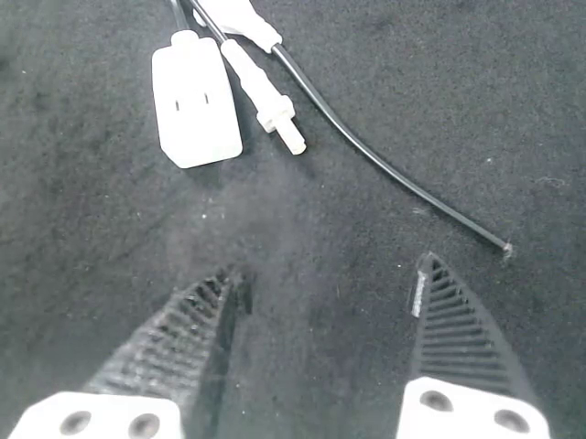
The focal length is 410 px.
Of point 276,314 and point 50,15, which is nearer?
point 276,314

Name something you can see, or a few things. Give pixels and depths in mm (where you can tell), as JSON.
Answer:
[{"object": "white plug", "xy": [266, 101], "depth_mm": 162}, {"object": "thin black cable", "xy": [397, 176]}]

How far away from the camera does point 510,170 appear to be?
16.9 cm

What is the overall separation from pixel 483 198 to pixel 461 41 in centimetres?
7.0

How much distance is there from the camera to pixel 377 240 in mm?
169

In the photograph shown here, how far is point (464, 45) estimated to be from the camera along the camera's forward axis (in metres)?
0.181

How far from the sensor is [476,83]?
0.177 meters

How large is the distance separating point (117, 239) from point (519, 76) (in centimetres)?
18.4

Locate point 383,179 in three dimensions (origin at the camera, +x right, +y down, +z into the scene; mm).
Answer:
(40, -14, 174)

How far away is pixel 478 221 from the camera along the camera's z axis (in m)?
0.167

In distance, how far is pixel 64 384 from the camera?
0.560 feet

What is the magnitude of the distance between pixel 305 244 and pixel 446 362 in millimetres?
89

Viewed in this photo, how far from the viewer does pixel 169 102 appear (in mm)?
167

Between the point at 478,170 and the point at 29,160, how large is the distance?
196 millimetres

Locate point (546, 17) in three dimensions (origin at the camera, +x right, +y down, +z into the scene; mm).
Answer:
(112, -85, 180)

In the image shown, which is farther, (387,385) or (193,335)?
(387,385)

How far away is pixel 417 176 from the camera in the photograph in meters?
0.173

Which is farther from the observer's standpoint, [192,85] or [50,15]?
[50,15]
